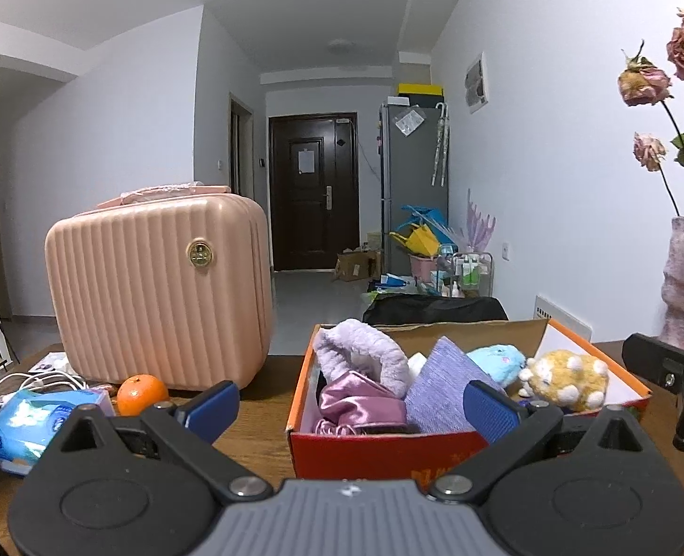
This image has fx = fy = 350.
Estimate the distance from the camera to the wooden table near [255, 425].
0.3 metres
How far is the surface at [328, 218] beyond the surface at [460, 131] as seen from the camera?
2.3 metres
whats closer to the camera the surface at [517, 193] or the surface at [424, 117]
the surface at [517, 193]
Please determine whether the surface at [417, 240] is closer to the camera than the surface at [554, 164]. Reply YES or NO.
NO
Are the camera and the surface at [201, 412] more than 0.2 metres apart? Reply YES or NO.
NO
